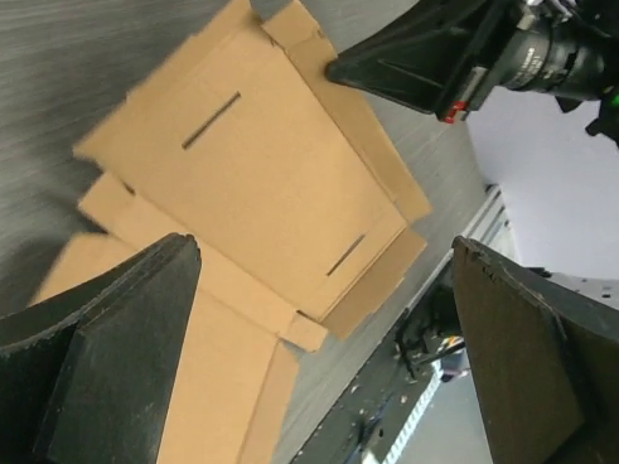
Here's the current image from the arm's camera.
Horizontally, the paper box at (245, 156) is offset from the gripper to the left.
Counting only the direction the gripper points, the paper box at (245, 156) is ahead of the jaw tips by 14.7 centimeters.
